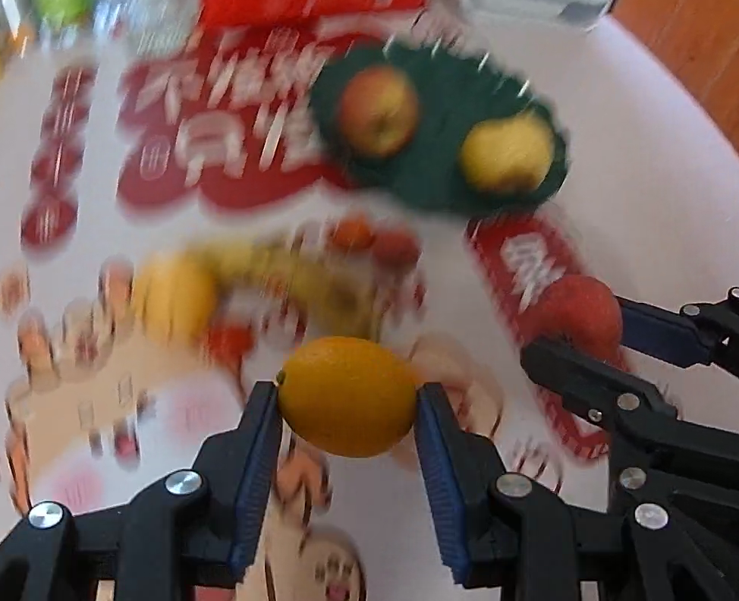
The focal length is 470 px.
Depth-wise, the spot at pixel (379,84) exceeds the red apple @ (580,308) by seven inches.
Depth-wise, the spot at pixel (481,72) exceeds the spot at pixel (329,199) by three inches.
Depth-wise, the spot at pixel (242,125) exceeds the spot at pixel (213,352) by four inches.
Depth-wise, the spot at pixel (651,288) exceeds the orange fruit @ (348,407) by ten inches.
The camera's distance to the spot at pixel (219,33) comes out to eighteen inches.
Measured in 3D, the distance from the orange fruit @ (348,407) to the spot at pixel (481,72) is seventeen inches.
